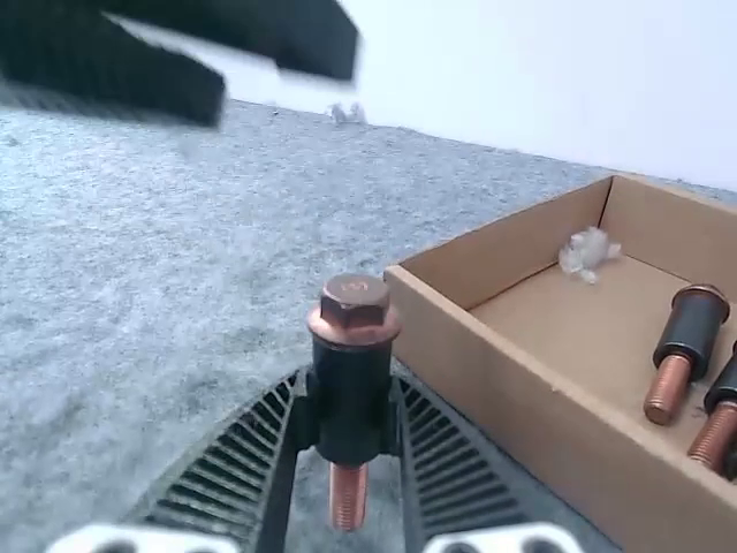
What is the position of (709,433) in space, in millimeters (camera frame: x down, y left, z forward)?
(48, -102, 161)

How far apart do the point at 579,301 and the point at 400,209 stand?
0.450 feet

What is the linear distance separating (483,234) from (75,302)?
0.181 m

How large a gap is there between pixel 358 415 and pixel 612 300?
0.534ft

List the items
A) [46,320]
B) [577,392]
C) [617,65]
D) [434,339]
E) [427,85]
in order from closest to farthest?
[577,392] → [434,339] → [46,320] → [617,65] → [427,85]

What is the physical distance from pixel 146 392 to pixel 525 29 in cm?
36.8

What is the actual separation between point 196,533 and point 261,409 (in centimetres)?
3.2

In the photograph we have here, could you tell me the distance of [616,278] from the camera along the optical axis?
9.76 inches

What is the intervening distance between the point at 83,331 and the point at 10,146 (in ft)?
1.022

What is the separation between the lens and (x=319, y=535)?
13.9cm

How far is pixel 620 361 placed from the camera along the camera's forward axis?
199mm

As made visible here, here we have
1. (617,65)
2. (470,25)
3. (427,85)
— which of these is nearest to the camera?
(617,65)

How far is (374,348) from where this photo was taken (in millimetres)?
105

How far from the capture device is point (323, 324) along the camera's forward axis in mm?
107

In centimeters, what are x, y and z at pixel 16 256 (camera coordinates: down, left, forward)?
(-1.1, 18.7, 26.7)

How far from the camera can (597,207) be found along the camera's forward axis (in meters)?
0.264

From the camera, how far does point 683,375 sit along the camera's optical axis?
181 mm

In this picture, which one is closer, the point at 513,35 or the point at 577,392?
the point at 577,392

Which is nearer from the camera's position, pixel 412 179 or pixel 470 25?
pixel 412 179

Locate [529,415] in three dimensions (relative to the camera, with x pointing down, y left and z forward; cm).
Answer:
(3.8, -4.0, 14.2)

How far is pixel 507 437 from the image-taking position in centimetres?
15.4

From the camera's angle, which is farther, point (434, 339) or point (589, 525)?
point (434, 339)

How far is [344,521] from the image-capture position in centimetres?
13.1
